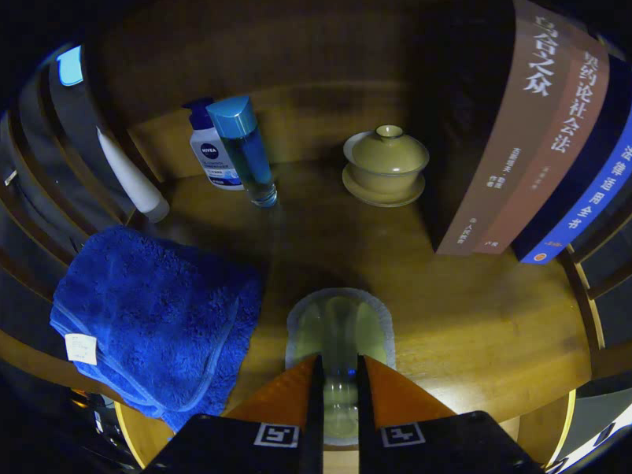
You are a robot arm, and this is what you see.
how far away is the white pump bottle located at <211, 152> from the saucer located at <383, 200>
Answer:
Roughly 187 mm.
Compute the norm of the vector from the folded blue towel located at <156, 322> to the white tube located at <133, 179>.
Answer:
Roughly 189 mm in a straight line.
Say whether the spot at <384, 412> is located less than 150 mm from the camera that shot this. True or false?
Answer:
True
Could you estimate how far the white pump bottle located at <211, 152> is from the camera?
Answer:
That's 243 mm.
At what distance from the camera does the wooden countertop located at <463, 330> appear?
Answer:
Close to 168 mm.
